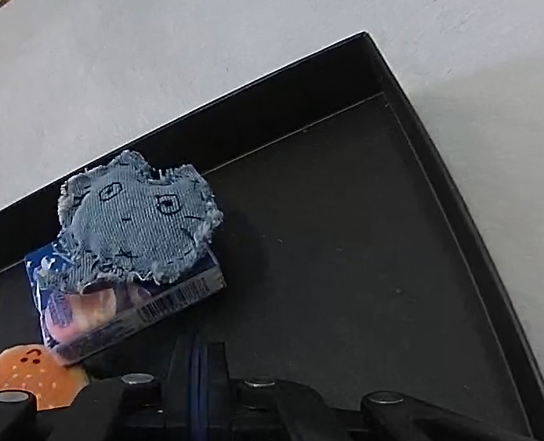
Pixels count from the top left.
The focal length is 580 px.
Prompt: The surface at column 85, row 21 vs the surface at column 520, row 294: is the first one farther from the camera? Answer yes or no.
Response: yes

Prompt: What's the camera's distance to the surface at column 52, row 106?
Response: approximately 36.9 centimeters

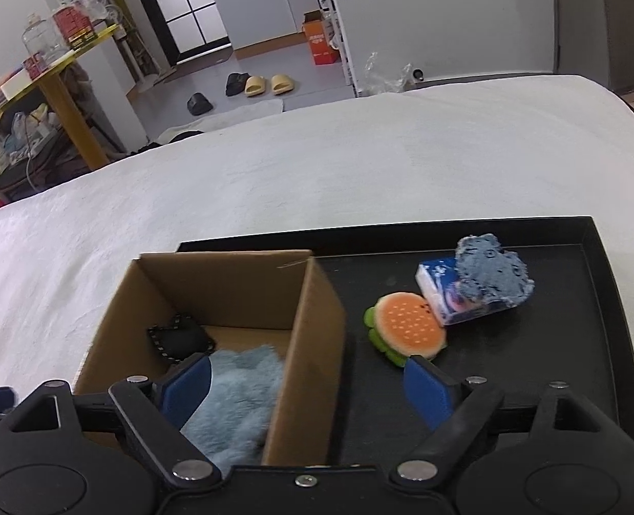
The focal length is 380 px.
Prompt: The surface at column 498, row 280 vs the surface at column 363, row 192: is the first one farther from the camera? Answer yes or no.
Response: no

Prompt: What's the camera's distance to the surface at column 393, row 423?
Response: approximately 24.5 centimeters

